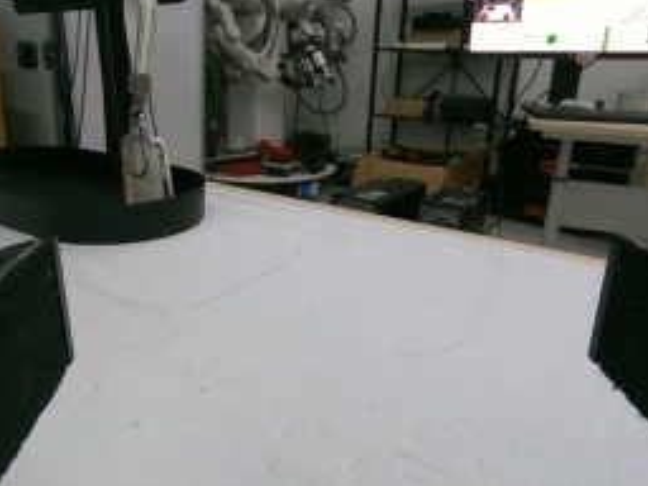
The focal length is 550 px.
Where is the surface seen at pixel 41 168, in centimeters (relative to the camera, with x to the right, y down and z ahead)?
(-32.1, -8.5, 59.3)

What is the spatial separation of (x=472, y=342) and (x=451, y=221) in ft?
5.219

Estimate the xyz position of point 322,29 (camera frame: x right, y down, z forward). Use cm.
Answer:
(-1.4, -131.6, 337.4)

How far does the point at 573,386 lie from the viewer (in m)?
0.251

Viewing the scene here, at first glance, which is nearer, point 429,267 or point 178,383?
point 178,383

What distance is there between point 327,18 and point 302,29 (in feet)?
0.725

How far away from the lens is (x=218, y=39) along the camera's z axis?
3028 mm

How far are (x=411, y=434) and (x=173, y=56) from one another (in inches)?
87.93

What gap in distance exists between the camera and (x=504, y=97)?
10.520 feet

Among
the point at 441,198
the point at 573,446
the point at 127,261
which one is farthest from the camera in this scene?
the point at 441,198

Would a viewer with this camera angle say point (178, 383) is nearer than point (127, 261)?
Yes

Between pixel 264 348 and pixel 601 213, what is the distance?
1767 mm

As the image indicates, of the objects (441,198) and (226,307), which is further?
(441,198)

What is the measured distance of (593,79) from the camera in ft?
9.087

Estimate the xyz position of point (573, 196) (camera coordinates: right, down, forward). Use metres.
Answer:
(0.775, -0.148, 1.802)

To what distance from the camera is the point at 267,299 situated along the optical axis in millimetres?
319

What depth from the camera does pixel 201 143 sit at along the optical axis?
94.77 inches

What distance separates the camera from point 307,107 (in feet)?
12.247

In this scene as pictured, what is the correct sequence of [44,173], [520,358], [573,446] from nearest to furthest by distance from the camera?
[573,446]
[520,358]
[44,173]

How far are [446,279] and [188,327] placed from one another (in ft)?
0.556

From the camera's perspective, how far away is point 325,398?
0.229 metres

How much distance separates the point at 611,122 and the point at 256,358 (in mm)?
1398

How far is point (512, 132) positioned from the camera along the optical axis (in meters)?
2.736
